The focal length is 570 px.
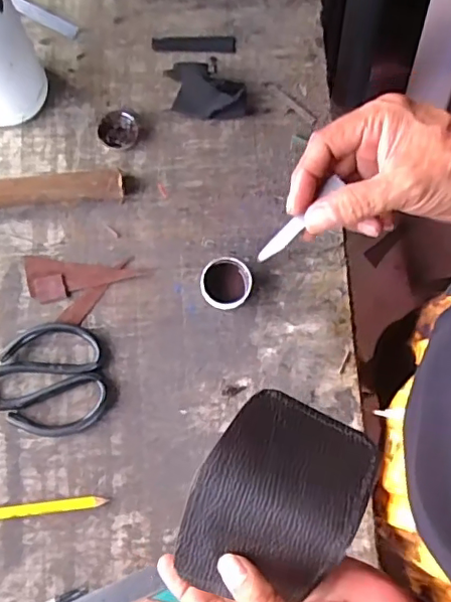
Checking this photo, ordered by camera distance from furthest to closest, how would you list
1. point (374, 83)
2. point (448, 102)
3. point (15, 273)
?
1. point (374, 83)
2. point (448, 102)
3. point (15, 273)

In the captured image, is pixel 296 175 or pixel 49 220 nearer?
pixel 296 175

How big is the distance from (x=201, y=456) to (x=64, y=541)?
0.481ft

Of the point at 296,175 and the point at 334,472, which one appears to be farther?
the point at 296,175

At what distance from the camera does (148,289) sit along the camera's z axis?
567 millimetres

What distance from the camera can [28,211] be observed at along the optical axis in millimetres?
579

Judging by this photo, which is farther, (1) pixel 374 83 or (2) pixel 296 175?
(1) pixel 374 83

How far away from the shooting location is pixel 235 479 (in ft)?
0.954

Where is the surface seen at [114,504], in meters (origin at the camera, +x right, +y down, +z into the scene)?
(-0.104, 0.190, 0.519)

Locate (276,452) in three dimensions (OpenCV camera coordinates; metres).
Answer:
(0.027, 0.081, 0.299)

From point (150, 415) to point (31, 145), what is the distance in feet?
1.006

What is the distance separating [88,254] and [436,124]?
35.9 centimetres

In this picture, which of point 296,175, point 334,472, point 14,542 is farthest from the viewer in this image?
point 14,542

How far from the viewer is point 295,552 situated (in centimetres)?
29.5

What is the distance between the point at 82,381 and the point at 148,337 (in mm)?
76

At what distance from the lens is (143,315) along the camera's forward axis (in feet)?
1.850

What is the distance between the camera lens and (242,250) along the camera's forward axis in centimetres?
57.5

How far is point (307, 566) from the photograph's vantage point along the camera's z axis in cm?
29.8

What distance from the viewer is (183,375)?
549mm

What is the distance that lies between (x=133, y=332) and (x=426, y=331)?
0.315 metres

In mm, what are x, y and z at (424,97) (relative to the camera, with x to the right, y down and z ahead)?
(479, -490, 1394)

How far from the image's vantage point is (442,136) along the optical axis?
1.046 feet

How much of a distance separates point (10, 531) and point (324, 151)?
1.411 ft
